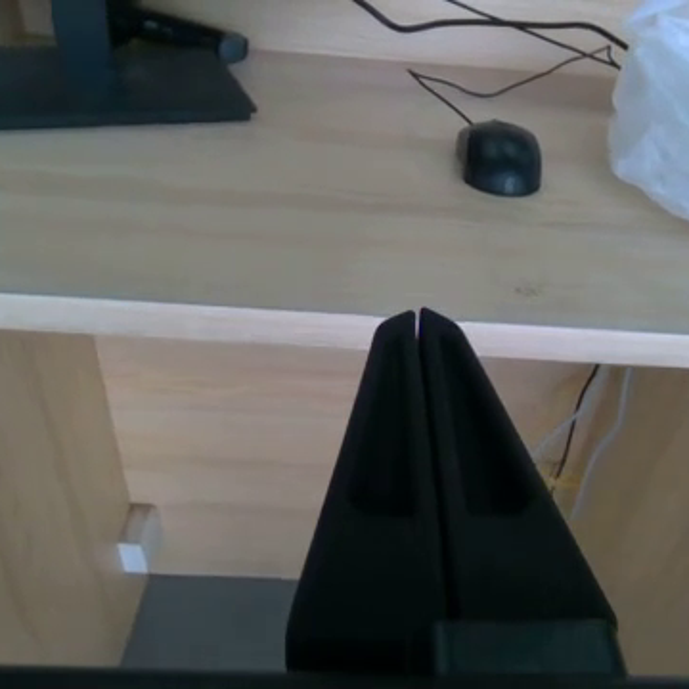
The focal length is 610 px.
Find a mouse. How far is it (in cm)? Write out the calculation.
Pixel: (498, 146)
Edges: (458, 158), (540, 158)
Size in the image = 540 - 458 = 82 px
True size ≈ 5.4 cm
Distance = focal length · true size / size in the image = 610 · 5.4 / 82 = 40.2 cm
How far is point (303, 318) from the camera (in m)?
0.256
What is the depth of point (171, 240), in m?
0.300
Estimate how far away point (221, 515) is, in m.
1.092
